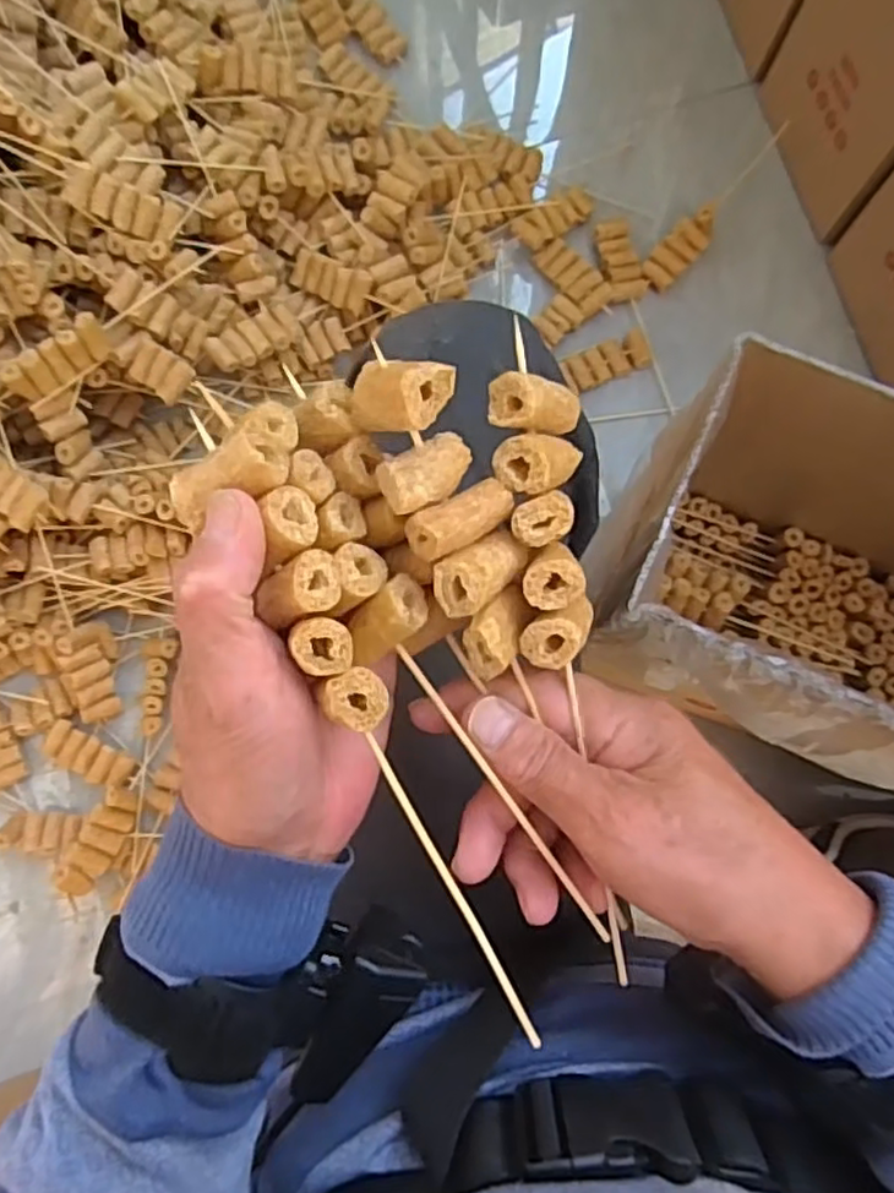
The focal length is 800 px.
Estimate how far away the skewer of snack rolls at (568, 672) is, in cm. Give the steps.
Endpoints: (514, 314), (628, 985)
Actual size ≈ 23.2 cm
Apparent size = √((628 − 514)² + (985 − 314)²) = 681 px
Distance = focal length × actual size / apparent size = 800 × 23.2 / 681 = 27.3 cm
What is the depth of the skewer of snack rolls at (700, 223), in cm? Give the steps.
Endpoints: (788, 125), (642, 272)
Actual size ≈ 21.9 cm
Apparent size = √((788 − 642)² + (272 − 125)²) = 207 px
Distance = focal length × actual size / apparent size = 800 × 21.9 / 207 = 84.6 cm
